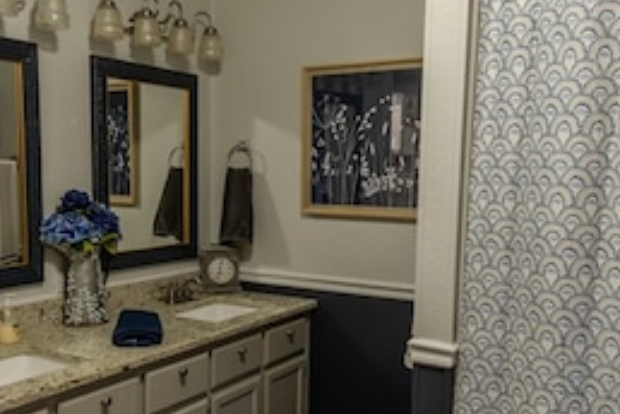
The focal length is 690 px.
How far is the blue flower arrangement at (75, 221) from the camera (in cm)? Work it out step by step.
Endpoints: (39, 227), (120, 227)
Real size ≈ 30.7 cm
Size in the image = 120 − 39 = 81 px
Distance from the camera = focal length × real size / size in the image = 690 × 30.7 / 81 = 261.5 cm
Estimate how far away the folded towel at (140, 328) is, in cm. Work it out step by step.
Endpoints: (112, 330), (163, 330)
Real size ≈ 17.9 cm
Size in the image = 163 − 112 = 51 px
Distance from the camera = focal length × real size / size in the image = 690 × 17.9 / 51 = 242.2 cm
